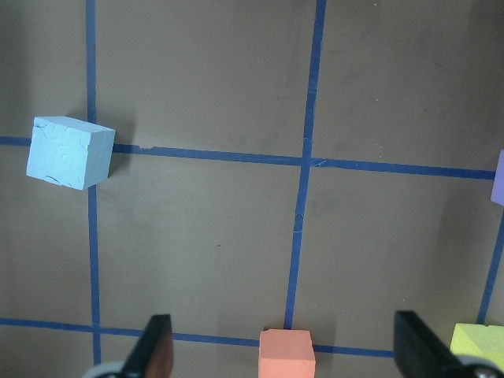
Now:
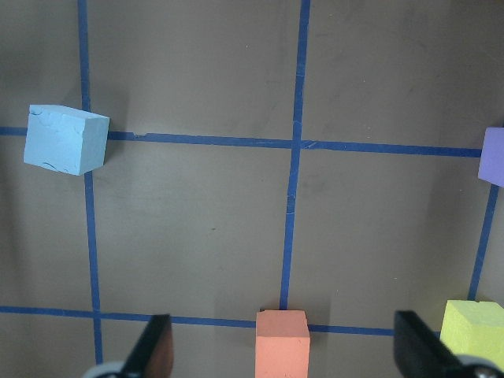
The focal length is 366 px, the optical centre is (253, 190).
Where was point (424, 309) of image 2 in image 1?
hidden
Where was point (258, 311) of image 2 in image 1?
[262, 330]
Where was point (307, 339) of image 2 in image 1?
[312, 361]
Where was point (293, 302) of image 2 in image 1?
[298, 322]
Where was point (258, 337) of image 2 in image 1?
[262, 357]
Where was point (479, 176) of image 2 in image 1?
[492, 199]
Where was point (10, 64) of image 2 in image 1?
[15, 73]
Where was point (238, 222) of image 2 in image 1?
[244, 239]
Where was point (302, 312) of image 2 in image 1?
[307, 332]
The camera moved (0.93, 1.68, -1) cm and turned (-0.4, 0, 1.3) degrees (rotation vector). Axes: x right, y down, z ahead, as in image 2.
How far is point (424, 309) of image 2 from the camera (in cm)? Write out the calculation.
Match in image 1: hidden, so can't triangulate
Estimated depth: about 46.9 cm
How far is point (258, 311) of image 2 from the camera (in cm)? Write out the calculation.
Match in image 1: (262, 330)
Lens distortion: small
Without the rotation = (262, 330) rotated by (0.4, 0, -1.3) degrees = (265, 327)
Parallax in y = 327 - 311 = 16 px
Pixels from centre = 327 - 190 = 137 px
Depth = (focal length * move down - pixels from centre * move ahead) / parallax = (366 * 1.68 - 137 * (-1)) / 16 = (614.88 - (-137)) / 16 = 751.88 / 16 = 47.0 cm
